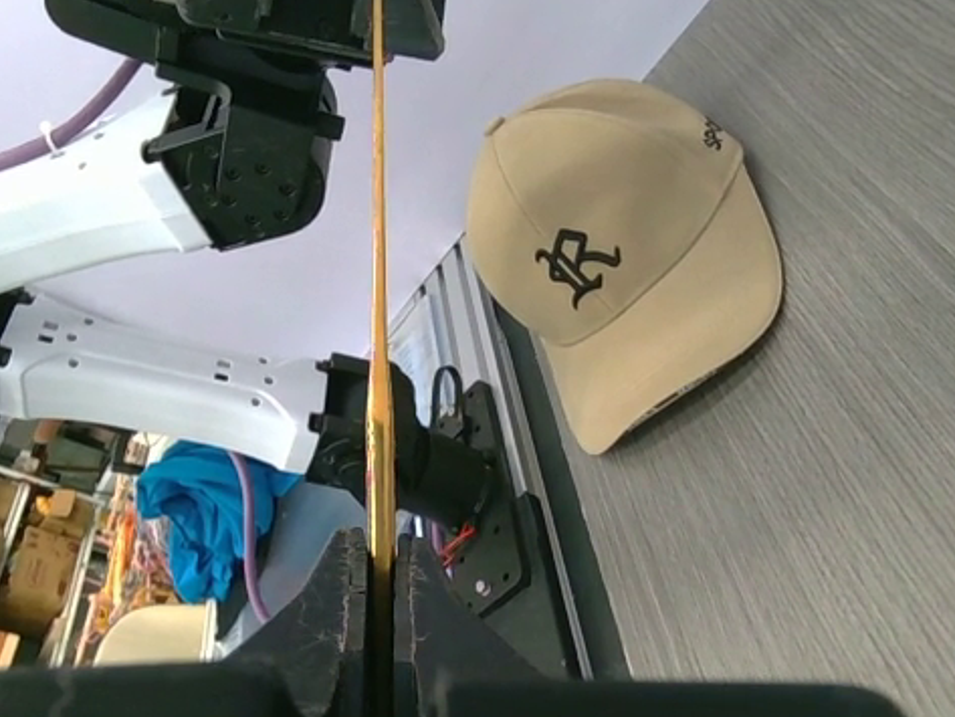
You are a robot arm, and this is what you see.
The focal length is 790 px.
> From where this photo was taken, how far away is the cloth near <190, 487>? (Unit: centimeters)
approx. 91.7 cm
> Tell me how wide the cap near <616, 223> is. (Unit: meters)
approx. 0.163 m
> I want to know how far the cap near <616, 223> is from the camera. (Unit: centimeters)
approx. 46.1 cm
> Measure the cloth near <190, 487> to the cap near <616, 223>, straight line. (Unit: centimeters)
approx. 61.3 cm
